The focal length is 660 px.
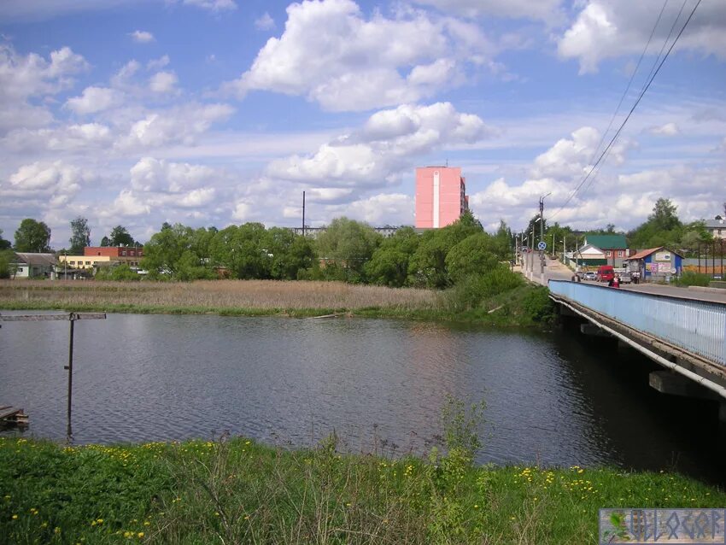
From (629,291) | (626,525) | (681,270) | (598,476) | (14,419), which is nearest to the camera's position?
(626,525)

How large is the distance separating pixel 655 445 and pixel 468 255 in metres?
48.7

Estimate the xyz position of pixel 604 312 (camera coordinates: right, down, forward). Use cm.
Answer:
(865, 142, 2350)

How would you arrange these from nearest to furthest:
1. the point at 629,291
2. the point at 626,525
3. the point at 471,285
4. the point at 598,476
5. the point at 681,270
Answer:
the point at 626,525
the point at 598,476
the point at 629,291
the point at 471,285
the point at 681,270

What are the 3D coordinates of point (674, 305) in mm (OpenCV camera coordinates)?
(6619, 699, 13938)

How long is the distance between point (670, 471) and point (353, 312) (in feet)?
132

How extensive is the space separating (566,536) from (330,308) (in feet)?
148

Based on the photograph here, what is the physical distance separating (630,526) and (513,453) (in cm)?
944

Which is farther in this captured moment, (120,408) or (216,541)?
(120,408)

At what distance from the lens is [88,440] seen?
14.8 metres

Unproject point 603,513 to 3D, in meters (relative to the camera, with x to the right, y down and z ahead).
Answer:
(1.81, 1.82, 4.95)

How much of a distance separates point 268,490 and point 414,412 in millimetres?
11613

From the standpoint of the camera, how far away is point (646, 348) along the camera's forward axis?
50.2 feet

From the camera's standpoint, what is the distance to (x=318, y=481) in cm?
766

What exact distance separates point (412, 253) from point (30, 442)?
64.6 m

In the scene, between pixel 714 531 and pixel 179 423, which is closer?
pixel 714 531

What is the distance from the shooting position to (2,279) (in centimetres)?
7362

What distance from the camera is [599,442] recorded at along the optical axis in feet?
50.9

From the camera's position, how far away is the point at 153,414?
17.5 m

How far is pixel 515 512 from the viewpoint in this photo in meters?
8.31

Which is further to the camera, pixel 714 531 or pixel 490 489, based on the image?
pixel 490 489

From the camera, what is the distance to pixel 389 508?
6.11 metres

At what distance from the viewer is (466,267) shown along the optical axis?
6328 centimetres
